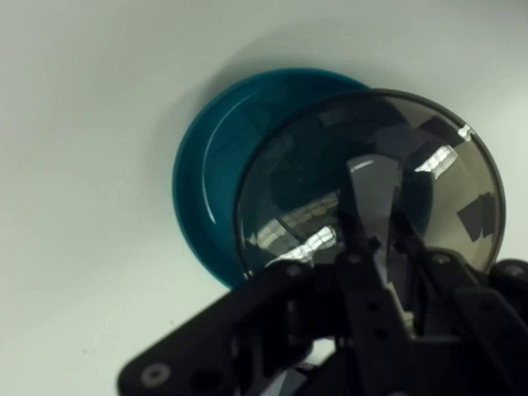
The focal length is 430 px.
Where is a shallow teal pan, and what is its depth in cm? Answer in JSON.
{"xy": [208, 165], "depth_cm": 21.5}
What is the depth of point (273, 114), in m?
0.205
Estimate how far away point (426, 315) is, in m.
0.122
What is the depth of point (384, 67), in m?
0.195
